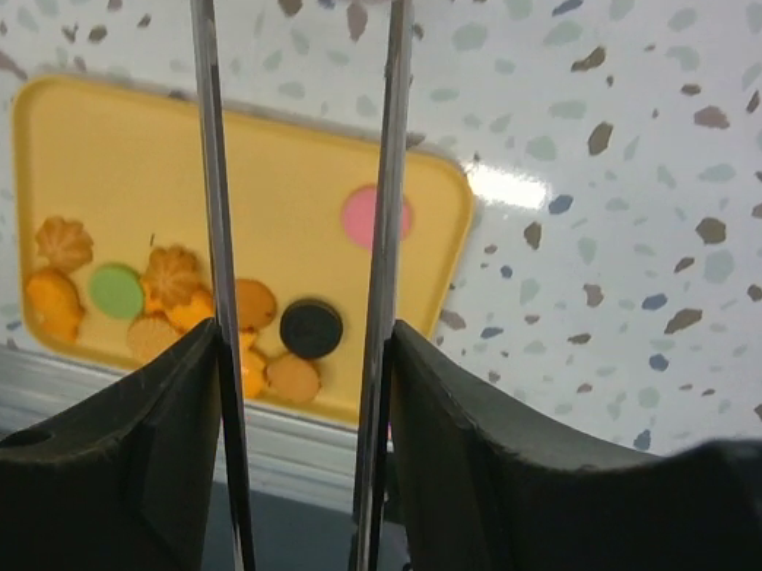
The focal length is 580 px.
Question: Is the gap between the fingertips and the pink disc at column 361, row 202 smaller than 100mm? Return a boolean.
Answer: False

